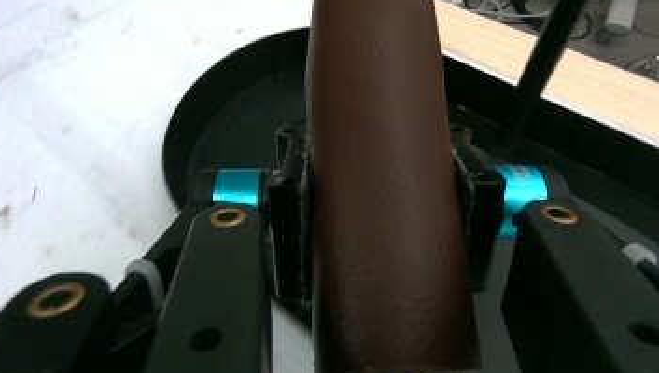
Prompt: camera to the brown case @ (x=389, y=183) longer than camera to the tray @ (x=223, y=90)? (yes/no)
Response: no

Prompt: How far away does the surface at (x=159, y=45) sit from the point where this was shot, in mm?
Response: 287 mm

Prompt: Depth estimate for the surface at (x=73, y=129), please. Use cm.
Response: 24.8 cm

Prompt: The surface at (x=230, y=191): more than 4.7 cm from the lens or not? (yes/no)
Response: yes

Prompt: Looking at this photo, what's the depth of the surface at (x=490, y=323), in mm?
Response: 172 mm

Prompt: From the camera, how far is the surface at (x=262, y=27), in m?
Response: 0.291 m

